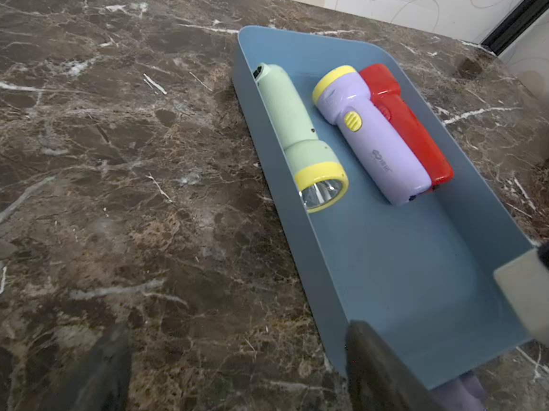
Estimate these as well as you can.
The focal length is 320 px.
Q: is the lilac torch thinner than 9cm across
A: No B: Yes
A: B
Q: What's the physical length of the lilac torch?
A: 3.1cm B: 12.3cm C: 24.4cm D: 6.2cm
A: B
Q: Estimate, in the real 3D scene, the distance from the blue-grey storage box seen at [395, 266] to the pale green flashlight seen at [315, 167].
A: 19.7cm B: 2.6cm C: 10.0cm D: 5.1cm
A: C
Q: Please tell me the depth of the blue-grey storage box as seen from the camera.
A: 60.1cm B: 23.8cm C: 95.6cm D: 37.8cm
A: B
